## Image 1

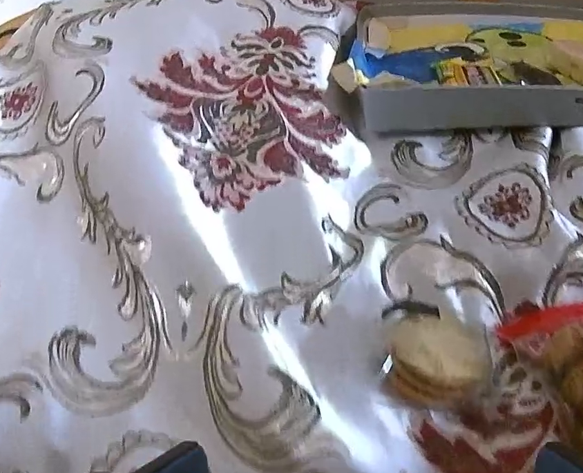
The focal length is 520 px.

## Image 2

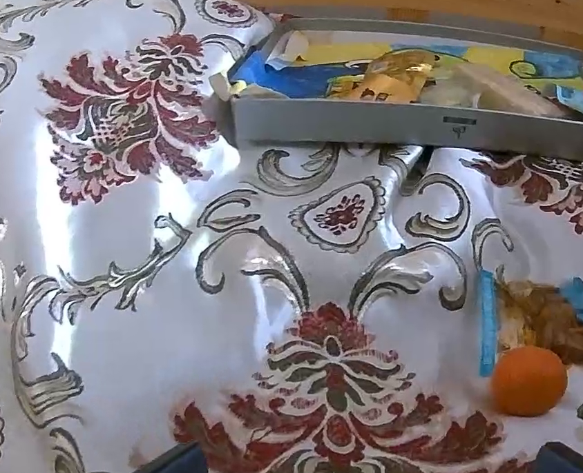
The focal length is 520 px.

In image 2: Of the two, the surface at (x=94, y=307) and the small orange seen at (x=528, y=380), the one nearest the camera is the small orange seen at (x=528, y=380).
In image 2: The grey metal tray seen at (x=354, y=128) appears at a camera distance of 377 millimetres.
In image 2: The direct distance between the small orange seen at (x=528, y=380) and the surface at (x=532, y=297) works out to 68 millimetres.
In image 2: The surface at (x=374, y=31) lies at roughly 564 millimetres from the camera.
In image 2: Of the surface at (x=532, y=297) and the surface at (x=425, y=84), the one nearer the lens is the surface at (x=532, y=297).
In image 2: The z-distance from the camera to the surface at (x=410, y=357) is 258 millimetres.
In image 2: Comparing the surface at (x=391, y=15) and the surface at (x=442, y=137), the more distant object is the surface at (x=391, y=15).
